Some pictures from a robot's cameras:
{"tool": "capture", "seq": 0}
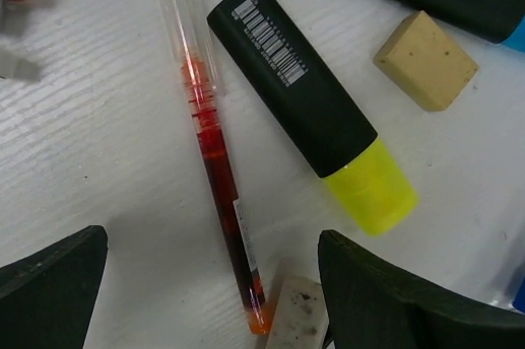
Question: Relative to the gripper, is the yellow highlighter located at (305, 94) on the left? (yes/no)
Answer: No.

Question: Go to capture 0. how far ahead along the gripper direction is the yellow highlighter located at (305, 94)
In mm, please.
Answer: 34 mm.

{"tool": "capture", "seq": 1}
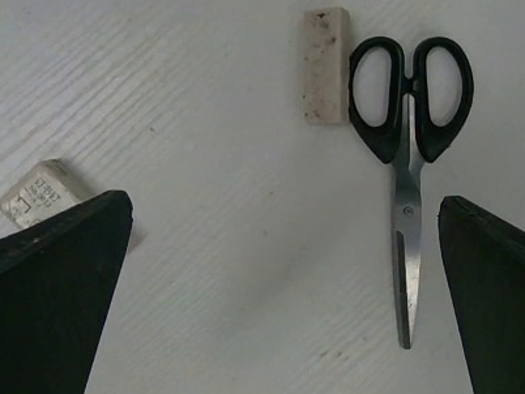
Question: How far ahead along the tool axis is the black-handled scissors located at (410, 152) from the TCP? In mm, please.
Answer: 78 mm.

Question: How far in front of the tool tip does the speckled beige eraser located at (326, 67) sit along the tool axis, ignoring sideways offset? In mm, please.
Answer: 97 mm.

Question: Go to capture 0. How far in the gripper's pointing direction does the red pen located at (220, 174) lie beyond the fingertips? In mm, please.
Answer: 17 mm.

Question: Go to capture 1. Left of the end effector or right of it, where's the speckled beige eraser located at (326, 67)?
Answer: Right.

